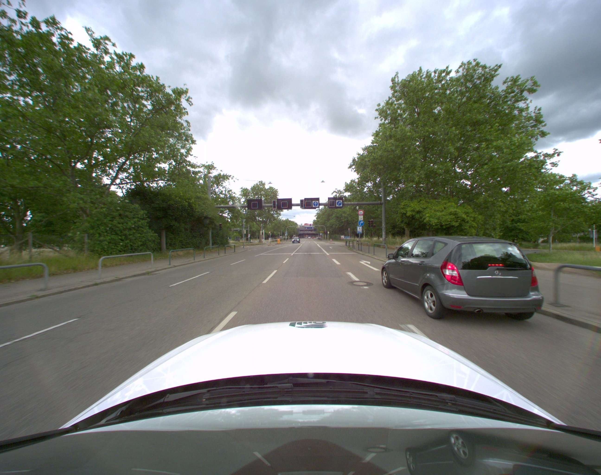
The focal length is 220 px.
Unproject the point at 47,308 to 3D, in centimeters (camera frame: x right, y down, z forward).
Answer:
(-609, 170, 533)

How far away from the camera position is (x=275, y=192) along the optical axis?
56.9m

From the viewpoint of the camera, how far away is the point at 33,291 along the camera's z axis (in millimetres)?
6822

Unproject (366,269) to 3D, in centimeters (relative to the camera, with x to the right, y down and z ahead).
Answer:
(287, 152, 1039)

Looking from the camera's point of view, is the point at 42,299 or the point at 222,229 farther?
the point at 222,229

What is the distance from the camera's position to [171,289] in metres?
6.99

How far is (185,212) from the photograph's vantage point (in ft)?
62.9

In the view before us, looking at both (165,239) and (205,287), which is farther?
(165,239)

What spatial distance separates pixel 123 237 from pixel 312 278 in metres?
13.7

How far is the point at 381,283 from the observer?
7363mm

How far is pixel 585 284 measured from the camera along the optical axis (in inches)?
240

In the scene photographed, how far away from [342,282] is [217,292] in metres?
3.91

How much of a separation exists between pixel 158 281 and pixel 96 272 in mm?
4786

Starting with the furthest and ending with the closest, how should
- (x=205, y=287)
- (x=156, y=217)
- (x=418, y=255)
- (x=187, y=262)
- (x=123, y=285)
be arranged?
(x=156, y=217)
(x=187, y=262)
(x=123, y=285)
(x=205, y=287)
(x=418, y=255)

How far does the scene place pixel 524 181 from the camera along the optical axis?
605 inches

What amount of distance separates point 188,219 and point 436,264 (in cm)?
2039

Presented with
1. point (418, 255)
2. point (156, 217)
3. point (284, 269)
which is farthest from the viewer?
point (156, 217)

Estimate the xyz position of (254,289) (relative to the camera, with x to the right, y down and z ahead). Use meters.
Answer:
(-1.46, 1.56, 6.62)

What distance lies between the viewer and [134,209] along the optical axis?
15.6 metres

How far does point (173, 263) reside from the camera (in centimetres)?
1402

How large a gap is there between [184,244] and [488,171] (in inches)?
1053

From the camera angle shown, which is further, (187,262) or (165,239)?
(165,239)

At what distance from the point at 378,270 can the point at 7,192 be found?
14855mm
